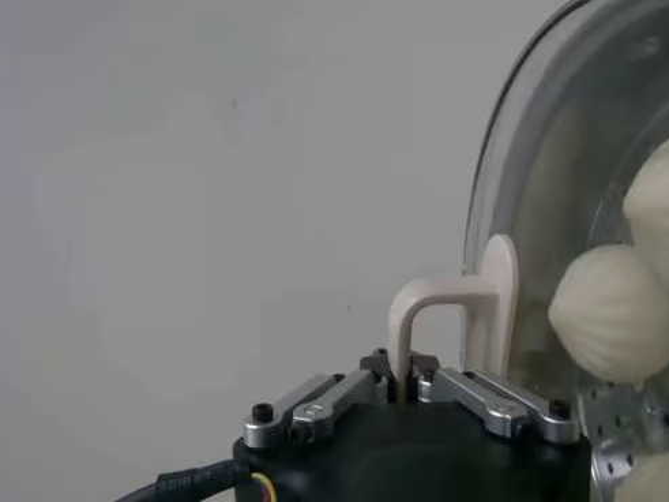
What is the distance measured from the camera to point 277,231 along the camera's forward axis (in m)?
0.522

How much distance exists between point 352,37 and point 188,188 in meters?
0.245

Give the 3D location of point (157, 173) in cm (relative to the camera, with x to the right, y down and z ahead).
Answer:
(-19.7, -8.6, 52.0)

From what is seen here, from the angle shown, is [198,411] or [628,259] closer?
[628,259]

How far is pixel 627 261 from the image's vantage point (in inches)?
9.03

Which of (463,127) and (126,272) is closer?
(463,127)

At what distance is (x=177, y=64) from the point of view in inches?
19.62

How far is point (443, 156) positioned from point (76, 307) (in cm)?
46.4

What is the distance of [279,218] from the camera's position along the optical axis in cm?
51.9

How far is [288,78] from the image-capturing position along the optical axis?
492 mm

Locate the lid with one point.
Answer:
[574, 164]

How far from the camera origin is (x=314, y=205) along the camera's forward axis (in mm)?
514

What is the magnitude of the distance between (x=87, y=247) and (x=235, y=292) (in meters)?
0.176

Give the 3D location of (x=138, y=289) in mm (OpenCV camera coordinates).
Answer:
(-229, 46, 545)

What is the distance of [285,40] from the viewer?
1.592 feet

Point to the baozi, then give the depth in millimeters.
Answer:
(611, 313), 226 millimeters

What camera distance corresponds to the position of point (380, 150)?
1.638ft

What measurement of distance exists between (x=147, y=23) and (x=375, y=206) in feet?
1.019

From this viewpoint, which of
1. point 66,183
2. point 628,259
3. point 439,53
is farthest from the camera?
point 66,183
